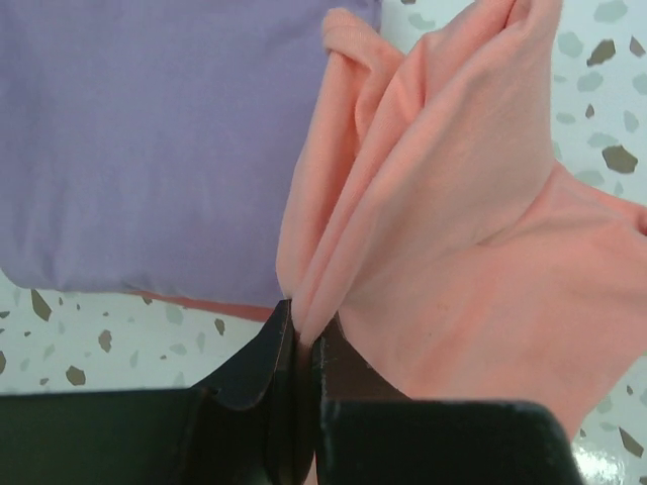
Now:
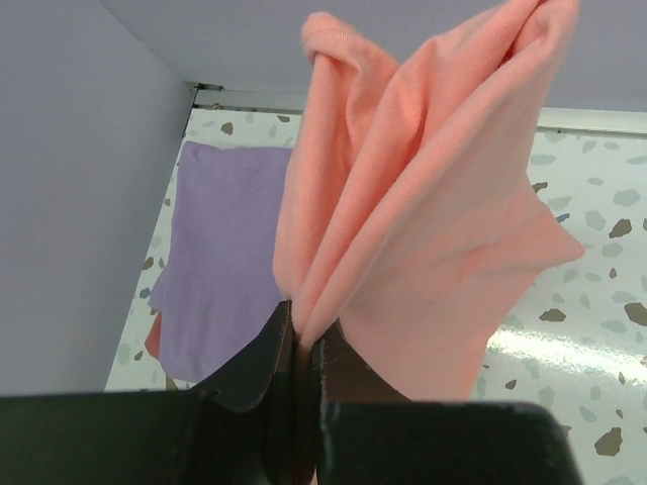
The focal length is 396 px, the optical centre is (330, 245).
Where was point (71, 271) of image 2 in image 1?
out of view
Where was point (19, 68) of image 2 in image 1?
out of view
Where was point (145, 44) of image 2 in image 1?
out of view
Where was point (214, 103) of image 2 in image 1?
out of view
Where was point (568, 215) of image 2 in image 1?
hidden
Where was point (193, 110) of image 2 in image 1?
out of view
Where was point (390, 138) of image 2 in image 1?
moved
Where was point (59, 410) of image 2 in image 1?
on the gripper
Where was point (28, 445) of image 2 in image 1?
on the gripper
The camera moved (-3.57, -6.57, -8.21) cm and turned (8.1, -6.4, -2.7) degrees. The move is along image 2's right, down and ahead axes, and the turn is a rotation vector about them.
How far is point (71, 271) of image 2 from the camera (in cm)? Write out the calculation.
Match in image 1: out of view, so can't triangulate
Estimated depth ≈ 41.5 cm
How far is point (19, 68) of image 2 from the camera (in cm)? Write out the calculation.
Match in image 1: out of view, so can't triangulate
Estimated depth ≈ 33.7 cm
